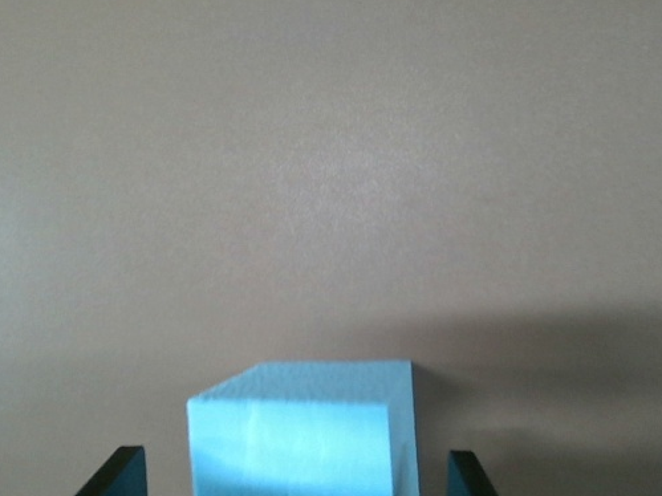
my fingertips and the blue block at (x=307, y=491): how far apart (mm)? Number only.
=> 36
